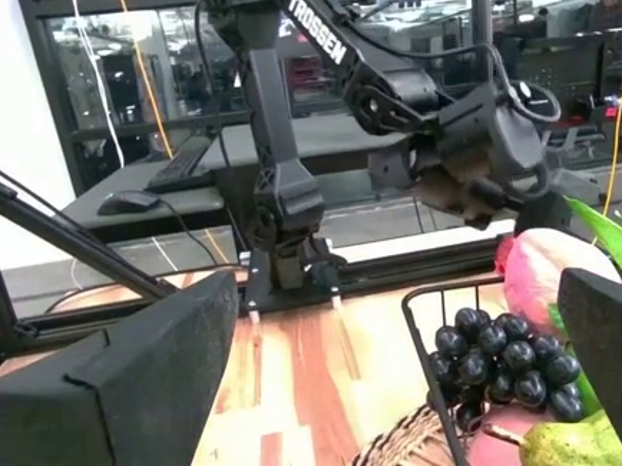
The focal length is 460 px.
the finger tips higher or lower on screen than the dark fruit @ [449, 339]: Higher.
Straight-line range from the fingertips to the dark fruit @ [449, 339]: 10.9 in.
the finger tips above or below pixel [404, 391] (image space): Above.
